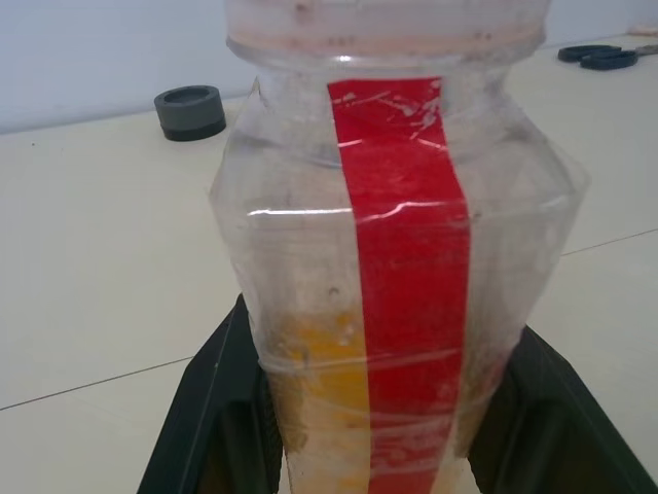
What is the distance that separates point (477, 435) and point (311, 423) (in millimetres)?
30

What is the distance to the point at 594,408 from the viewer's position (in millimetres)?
64

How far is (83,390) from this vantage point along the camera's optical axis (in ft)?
0.607

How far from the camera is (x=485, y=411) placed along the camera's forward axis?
67mm

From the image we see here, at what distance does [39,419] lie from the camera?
0.575 ft

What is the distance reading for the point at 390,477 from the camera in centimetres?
6.5

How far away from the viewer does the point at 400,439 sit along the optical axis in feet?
0.203

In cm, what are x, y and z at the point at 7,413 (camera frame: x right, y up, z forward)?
(-14.6, -7.5, 17.8)

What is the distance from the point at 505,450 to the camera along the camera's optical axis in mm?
65

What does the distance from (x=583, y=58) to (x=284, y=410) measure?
1.964 ft

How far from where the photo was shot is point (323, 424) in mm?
62

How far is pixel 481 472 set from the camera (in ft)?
0.230

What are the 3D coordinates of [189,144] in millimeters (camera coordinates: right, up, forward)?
(-146, 107, 413)

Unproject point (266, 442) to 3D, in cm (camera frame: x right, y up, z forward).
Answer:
(-1.0, -3.1, 6.4)
